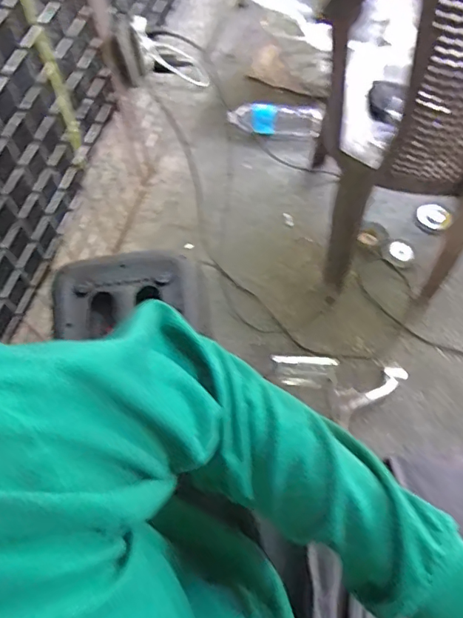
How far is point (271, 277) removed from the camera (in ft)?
4.18

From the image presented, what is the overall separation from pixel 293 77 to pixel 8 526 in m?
1.64

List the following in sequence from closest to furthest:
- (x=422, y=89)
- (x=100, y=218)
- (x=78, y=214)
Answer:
(x=422, y=89), (x=78, y=214), (x=100, y=218)

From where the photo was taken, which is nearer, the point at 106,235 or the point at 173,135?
the point at 106,235

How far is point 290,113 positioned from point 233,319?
0.68 meters

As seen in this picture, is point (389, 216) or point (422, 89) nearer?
point (422, 89)

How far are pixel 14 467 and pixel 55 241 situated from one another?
0.82m

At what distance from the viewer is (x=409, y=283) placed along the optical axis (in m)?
1.22

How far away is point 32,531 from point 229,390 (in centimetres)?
19.5

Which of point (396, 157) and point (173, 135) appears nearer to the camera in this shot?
point (396, 157)

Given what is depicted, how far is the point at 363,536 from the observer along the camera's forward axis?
31.6cm

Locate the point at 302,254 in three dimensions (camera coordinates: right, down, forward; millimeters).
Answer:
(185, -142, 1297)

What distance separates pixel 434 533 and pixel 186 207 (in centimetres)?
113.9

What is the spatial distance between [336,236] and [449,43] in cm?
47.9

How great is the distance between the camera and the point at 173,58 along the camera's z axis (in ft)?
3.41

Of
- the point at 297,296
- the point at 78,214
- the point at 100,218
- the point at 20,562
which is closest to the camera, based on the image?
the point at 20,562

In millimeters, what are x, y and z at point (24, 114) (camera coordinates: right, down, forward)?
(-311, -293, 747)

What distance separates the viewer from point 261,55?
1.65m

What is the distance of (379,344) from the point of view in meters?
1.18

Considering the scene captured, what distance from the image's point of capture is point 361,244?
49.11 inches

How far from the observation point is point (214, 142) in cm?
151.3

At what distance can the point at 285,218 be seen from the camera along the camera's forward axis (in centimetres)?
135.2

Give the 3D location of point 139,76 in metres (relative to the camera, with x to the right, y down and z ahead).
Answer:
(-0.189, -0.476, 1.018)
